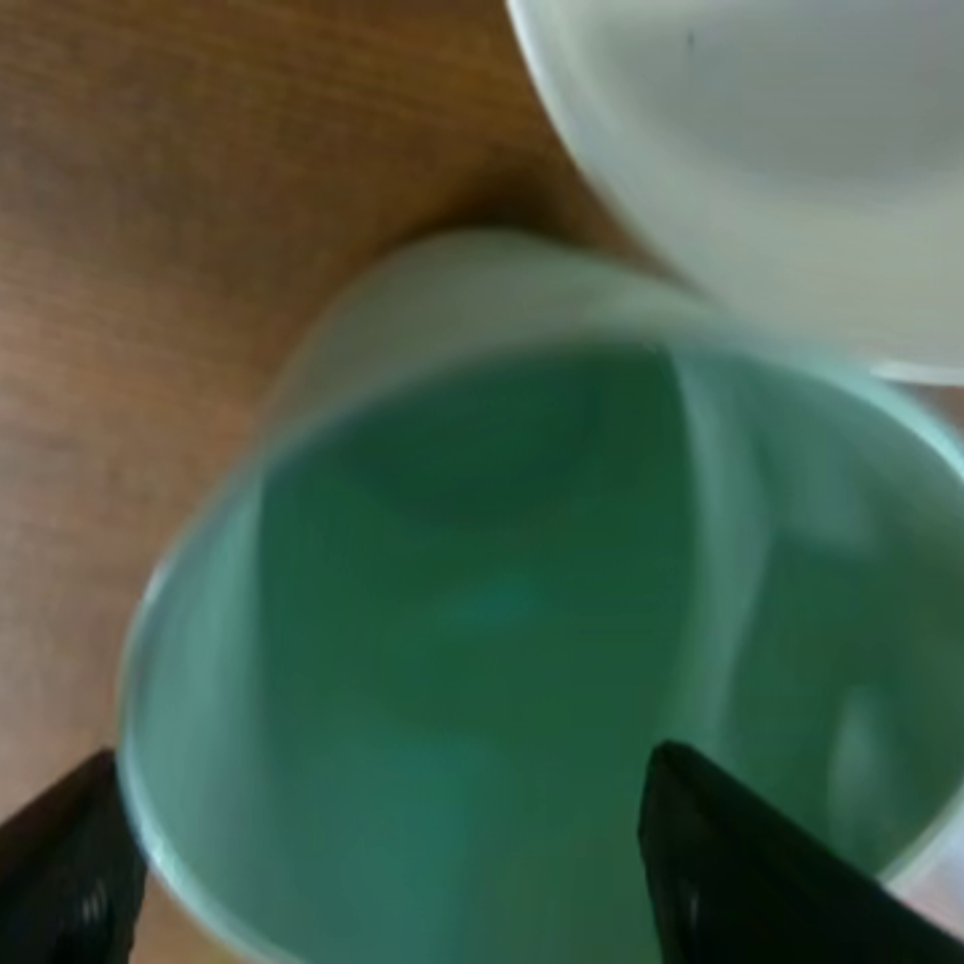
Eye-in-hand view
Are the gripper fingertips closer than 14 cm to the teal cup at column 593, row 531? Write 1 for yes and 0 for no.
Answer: 1
